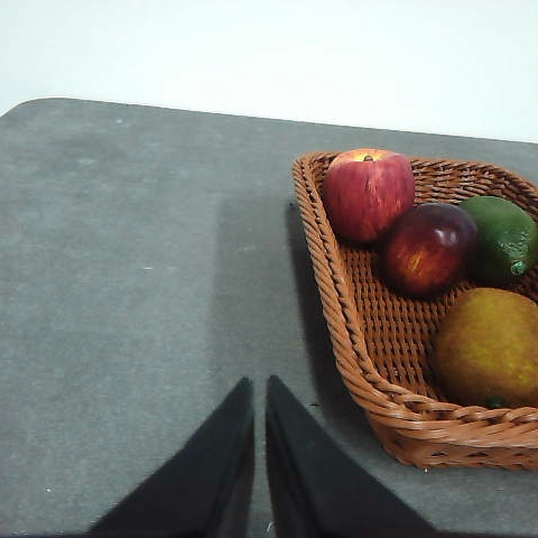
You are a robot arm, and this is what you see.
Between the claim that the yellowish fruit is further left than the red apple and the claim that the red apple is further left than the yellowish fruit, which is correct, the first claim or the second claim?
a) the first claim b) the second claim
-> b)
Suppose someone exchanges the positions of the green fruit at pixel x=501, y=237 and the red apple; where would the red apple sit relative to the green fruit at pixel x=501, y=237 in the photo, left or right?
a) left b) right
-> b)
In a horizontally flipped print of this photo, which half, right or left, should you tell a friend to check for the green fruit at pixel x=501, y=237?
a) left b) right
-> a)
